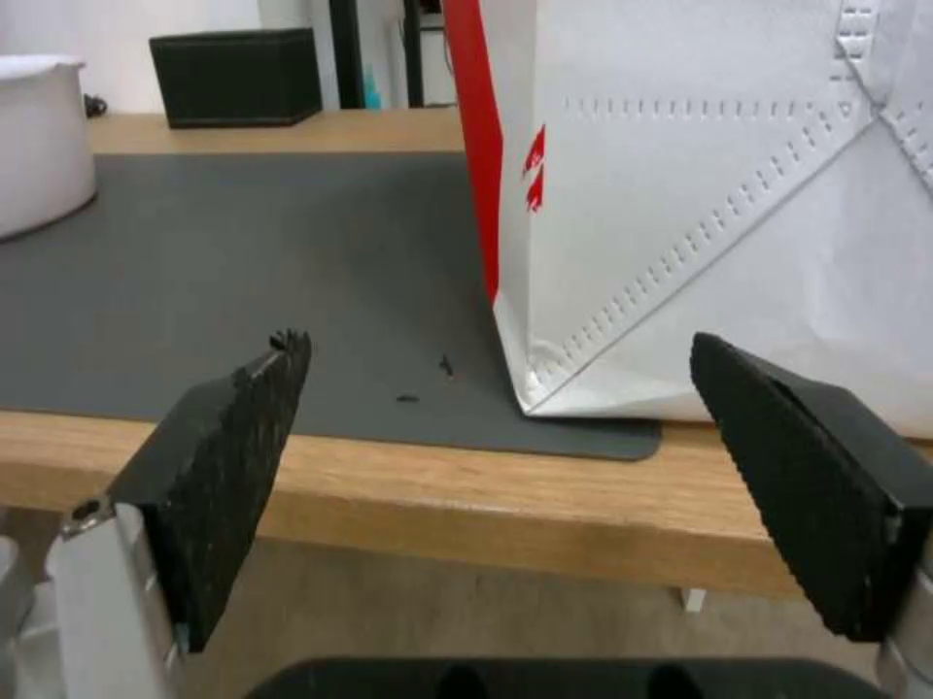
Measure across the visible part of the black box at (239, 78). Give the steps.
True span ≈ 23.0 cm
Edge pixels: (159, 82), (318, 75)
Span in pixels = √((318 - 159)² + (82 - 75)²) = 159 px
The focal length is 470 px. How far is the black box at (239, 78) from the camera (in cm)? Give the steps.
Depth = focal length × true span / span in pixels = 470 × 23.0 / 159 = 68.0 cm
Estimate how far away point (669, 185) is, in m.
0.173
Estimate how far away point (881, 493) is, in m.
0.073
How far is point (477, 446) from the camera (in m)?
0.210
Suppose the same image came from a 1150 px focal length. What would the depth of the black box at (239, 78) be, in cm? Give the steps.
Depth = focal length × true span / span in pixels = 1150 × 23.0 / 159 = 166.4 cm
